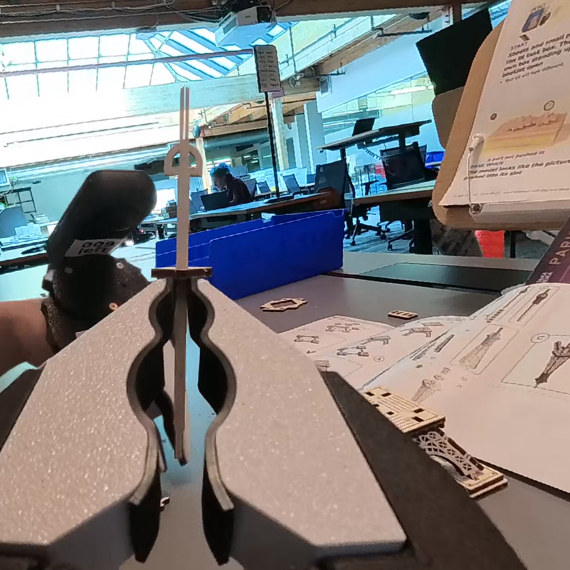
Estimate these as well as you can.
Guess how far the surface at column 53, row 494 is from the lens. 6.1 cm
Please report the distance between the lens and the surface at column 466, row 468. 25.3 cm
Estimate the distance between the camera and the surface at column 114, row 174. 26.4 cm
